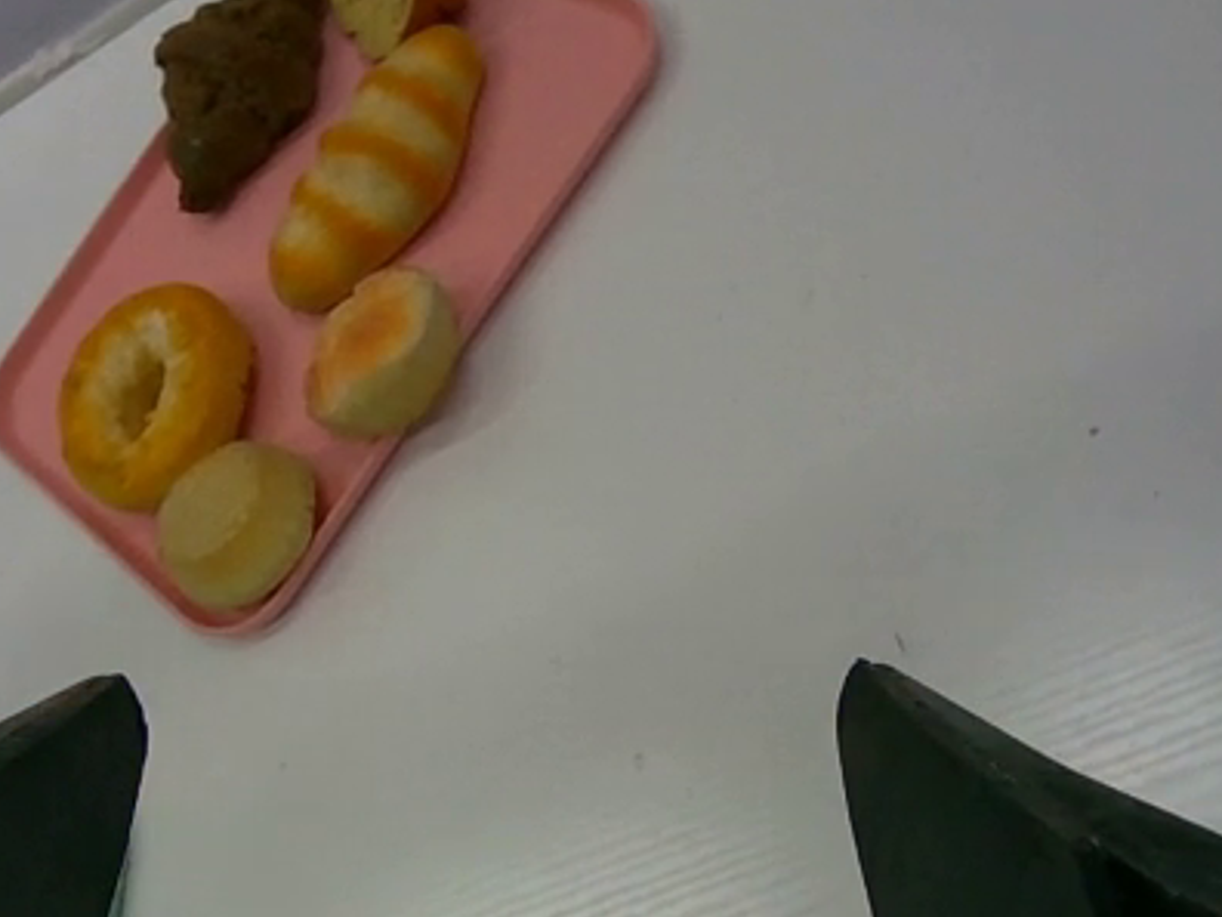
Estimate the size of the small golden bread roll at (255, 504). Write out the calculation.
Physical size ≈ 6.5 cm
Edge pixels: (177, 583), (301, 459)
Size in the image = √((301 - 177)² + (583 - 459)²) = 175 px
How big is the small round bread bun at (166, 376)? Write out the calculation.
Physical size ≈ 8.9 cm
Edge pixels: (68, 464), (232, 319)
Size in the image = √((232 - 68)² + (464 - 319)²) = 219 px
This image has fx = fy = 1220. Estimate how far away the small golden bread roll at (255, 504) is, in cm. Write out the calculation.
Distance from the camera = focal length · physical size / size in the image = 1220 · 6.5 / 175 = 45.3 cm
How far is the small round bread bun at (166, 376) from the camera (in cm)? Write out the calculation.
Distance from the camera = focal length · physical size / size in the image = 1220 · 8.9 / 219 = 49.6 cm
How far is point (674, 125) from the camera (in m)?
0.462
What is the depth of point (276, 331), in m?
0.513
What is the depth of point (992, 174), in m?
0.402
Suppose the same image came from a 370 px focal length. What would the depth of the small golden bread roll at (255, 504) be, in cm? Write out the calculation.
Distance from the camera = focal length · physical size / size in the image = 370 · 6.5 / 175 = 13.7 cm
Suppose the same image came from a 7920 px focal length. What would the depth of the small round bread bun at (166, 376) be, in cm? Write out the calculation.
Distance from the camera = focal length · physical size / size in the image = 7920 · 8.9 / 219 = 321.9 cm
